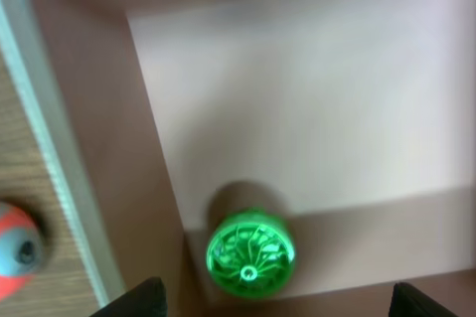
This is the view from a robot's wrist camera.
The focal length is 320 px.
[request] Tell me the sideways offset of the red ball relative to the end effector.
(A) 5.5 inches to the left
(B) 5.5 inches to the right
[reply] A
[request] The red ball is how far from the camera?
(A) 11.0 inches
(B) 3.7 inches
(C) 6.4 inches
[reply] C
